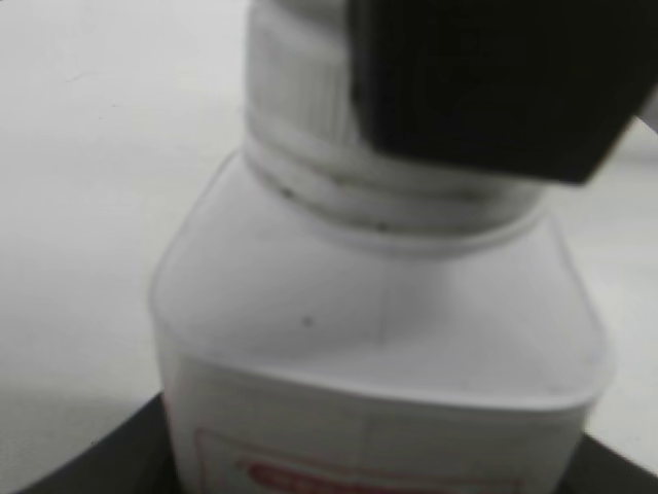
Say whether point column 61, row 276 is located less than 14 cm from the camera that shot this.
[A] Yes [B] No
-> B
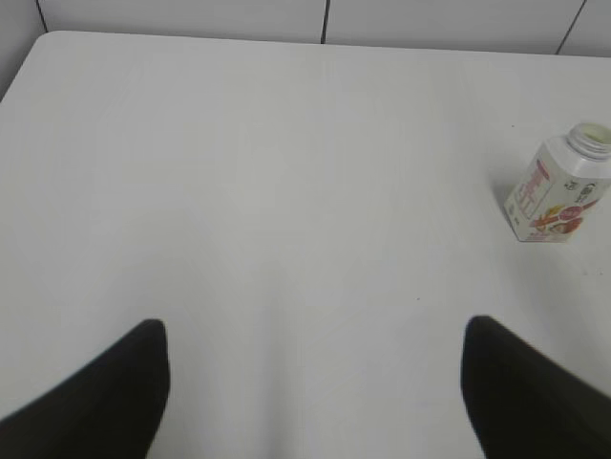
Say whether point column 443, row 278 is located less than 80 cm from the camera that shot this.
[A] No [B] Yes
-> B
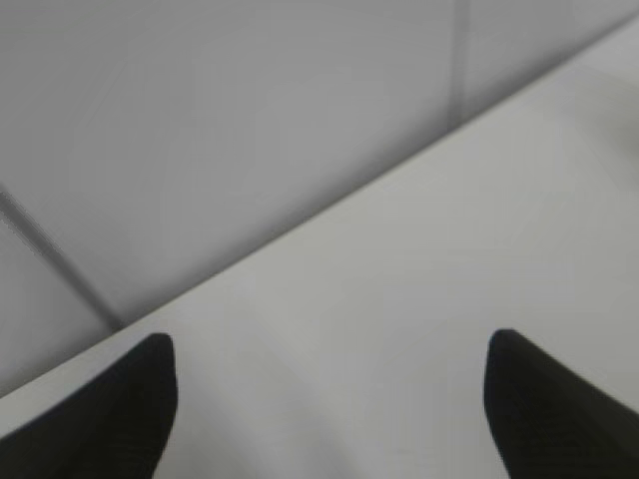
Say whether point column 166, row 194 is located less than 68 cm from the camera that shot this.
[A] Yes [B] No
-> A
